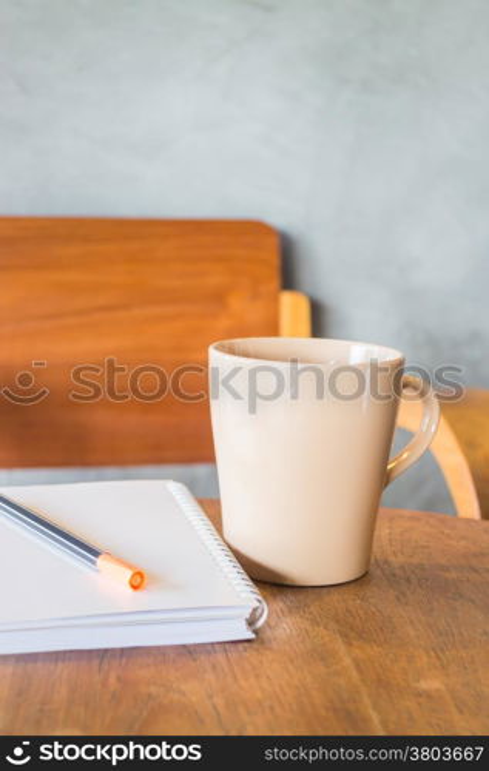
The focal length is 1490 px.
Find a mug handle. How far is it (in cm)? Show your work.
Position in the image: (421, 432)
Edges: (386, 486), (429, 384)
Size in the image = √((429 − 386)² + (486 − 384)²) = 111 px
True size ≈ 5.0 cm
Depth = focal length × true size / size in the image = 1490 × 5.0 / 111 = 67.1 cm
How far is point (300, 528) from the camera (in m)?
0.642
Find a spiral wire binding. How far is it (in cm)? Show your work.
Position in the image: (221, 554)
Edges: (171, 480), (264, 622)
Size in the image = √((264 − 171)² + (622 − 480)²) = 170 px
True size ≈ 7.3 cm
Depth = focal length × true size / size in the image = 1490 × 7.3 / 170 = 64.0 cm
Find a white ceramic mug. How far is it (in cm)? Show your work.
Position in the image: (309, 452)
Edges: (296, 582), (315, 338)
Size in the image = √((315 − 296)² + (582 − 338)²) = 245 px
True size ≈ 10.6 cm
Depth = focal length × true size / size in the image = 1490 × 10.6 / 245 = 64.5 cm
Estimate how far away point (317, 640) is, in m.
0.601
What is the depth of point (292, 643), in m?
0.598
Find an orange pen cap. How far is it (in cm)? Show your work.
Position in the image: (122, 571)
Edges: (99, 558), (145, 585)
Size in the image = √((145 − 99)² + (585 − 558)²) = 53 px
True size ≈ 2.2 cm
Depth = focal length × true size / size in the image = 1490 × 2.2 / 53 = 61.8 cm
